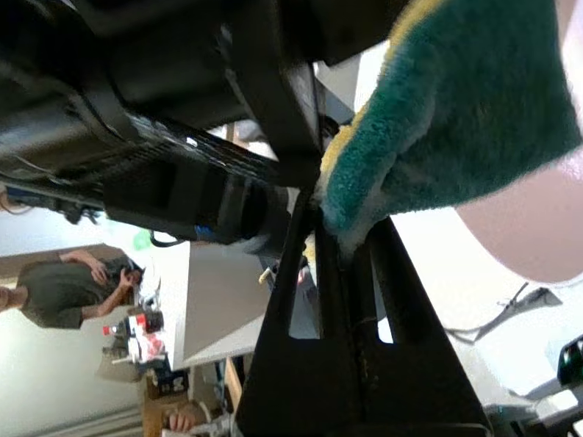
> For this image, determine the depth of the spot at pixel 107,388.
3929 millimeters.
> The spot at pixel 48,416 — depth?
3782 millimeters.
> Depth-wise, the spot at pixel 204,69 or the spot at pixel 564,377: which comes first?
The spot at pixel 204,69.
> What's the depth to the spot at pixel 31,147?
192 millimeters.
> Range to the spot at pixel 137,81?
170 millimeters.
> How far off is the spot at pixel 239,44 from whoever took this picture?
151 millimeters.
